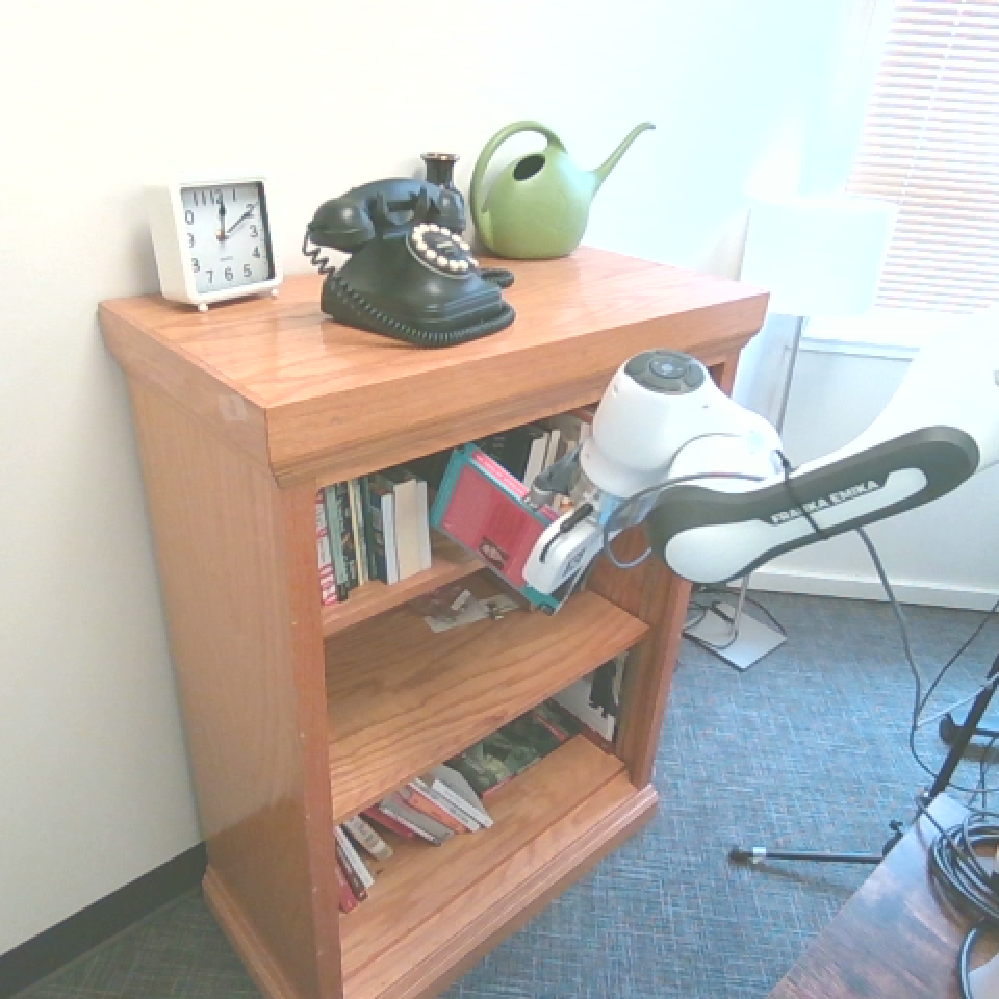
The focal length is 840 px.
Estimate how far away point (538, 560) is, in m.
0.852
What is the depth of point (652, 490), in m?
0.815
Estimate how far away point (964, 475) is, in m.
0.607
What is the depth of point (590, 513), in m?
0.840
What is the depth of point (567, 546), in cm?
82.9
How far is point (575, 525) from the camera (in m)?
0.829
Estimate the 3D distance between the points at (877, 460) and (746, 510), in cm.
10.3
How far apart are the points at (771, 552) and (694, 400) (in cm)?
14.6
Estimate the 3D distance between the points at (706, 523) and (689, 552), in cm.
3.1
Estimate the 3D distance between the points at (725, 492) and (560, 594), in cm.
33.5
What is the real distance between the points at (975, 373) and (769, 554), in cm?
19.8
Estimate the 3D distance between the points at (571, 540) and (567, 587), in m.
0.152
